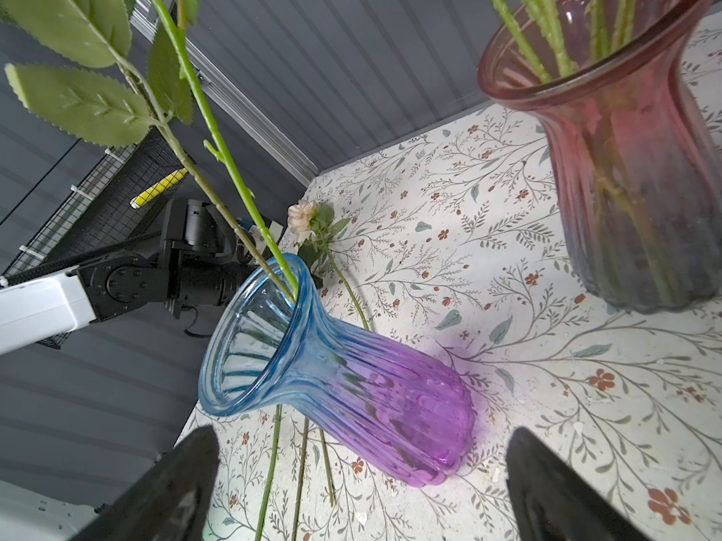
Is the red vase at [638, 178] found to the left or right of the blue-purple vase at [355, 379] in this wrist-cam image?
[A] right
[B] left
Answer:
A
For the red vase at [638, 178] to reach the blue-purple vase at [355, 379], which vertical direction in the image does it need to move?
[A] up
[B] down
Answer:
B
